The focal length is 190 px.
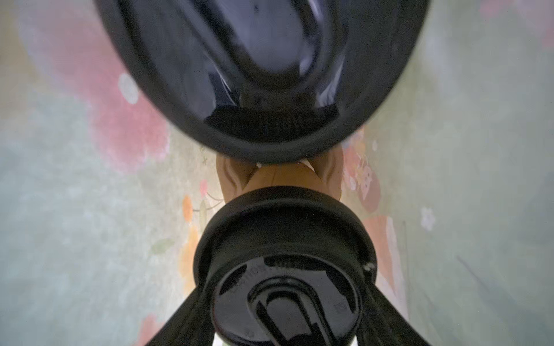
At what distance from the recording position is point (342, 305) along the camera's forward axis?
0.07 m

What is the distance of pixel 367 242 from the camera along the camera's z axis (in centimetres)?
7.7

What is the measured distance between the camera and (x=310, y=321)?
0.232 ft

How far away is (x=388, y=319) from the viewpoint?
0.06m

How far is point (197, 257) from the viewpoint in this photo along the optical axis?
0.07 metres

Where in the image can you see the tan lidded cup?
(263,60)

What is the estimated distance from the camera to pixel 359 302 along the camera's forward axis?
7.1 centimetres

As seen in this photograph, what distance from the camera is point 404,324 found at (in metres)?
0.06
